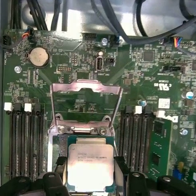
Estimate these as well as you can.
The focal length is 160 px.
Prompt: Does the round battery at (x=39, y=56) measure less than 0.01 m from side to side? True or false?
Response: false

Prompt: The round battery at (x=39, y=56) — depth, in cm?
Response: 17.3 cm

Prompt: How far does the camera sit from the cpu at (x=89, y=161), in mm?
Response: 149 mm

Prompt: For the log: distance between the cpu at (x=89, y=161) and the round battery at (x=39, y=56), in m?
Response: 0.118 m

